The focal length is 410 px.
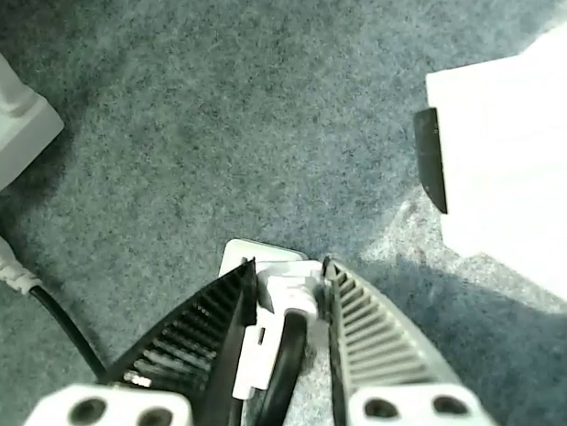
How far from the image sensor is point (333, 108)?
163 mm

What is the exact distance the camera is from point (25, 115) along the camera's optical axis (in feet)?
0.548

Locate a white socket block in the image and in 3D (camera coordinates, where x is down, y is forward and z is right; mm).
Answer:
(14, 132), at (-32, 165, -107)

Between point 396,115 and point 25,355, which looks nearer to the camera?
point 396,115

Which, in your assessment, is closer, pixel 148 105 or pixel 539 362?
pixel 539 362

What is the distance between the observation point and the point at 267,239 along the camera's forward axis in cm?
16.6

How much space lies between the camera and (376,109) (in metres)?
0.160

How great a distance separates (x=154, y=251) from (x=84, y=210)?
0.125 ft

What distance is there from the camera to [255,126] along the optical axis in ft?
0.557

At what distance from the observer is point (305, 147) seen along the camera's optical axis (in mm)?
164

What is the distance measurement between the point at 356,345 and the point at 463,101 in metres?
0.057

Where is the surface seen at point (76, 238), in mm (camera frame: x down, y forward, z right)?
(11, 183, -91)

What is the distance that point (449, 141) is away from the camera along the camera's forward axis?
0.088 meters

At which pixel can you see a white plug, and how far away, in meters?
[281,301], 0.122 meters

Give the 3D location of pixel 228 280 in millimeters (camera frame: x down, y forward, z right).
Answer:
(20, 121, -16)

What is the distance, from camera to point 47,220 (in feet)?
0.611

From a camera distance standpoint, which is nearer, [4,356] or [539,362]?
[539,362]

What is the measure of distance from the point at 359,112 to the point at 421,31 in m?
0.038

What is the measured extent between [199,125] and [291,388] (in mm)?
115
